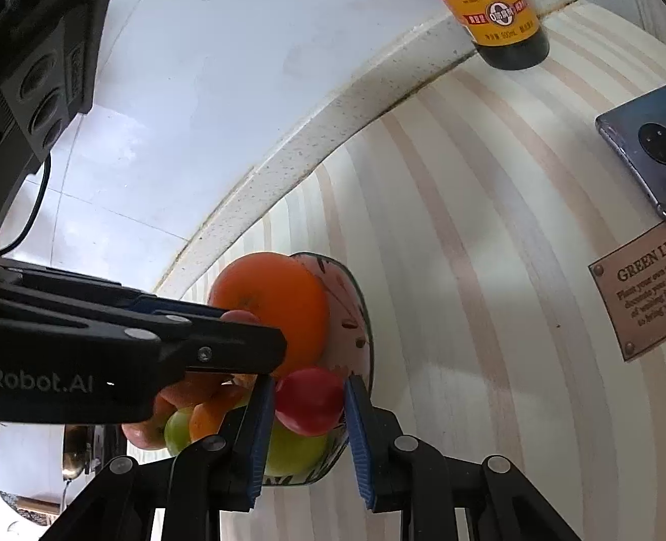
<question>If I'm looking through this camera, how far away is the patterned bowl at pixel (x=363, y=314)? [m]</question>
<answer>0.159 m.</answer>
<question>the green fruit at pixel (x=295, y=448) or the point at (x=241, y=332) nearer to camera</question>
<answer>The point at (x=241, y=332).</answer>
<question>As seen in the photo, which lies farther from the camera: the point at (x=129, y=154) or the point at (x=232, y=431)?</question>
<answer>The point at (x=129, y=154).</answer>
